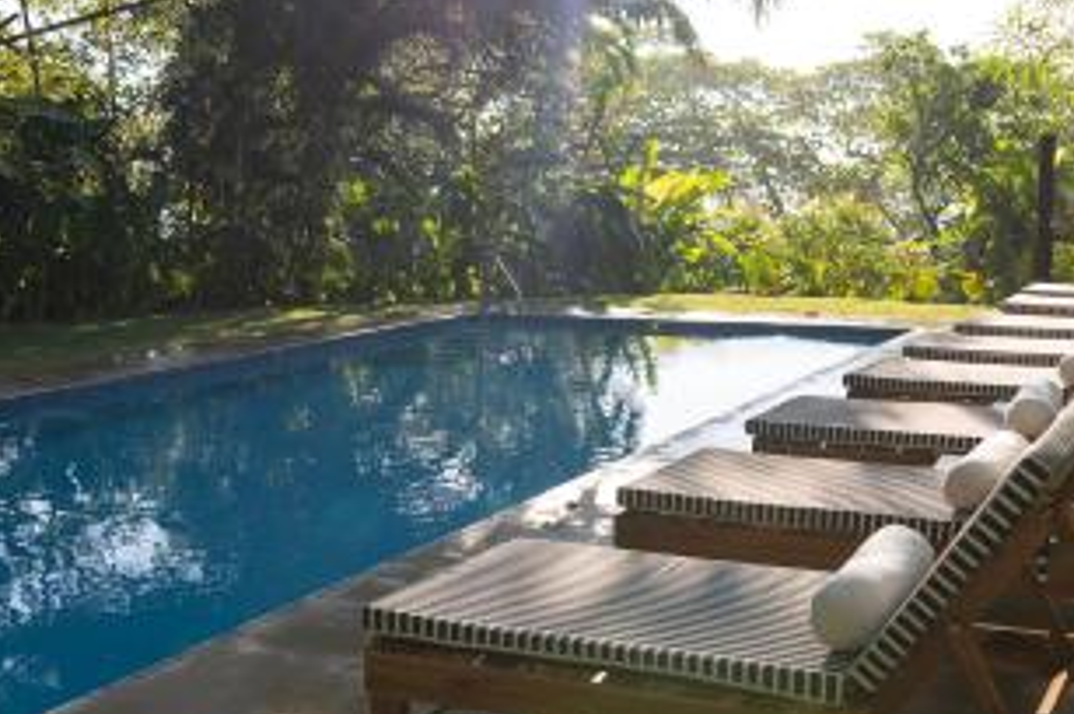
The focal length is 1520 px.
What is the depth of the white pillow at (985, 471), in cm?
349.5
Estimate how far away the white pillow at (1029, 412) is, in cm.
405.9
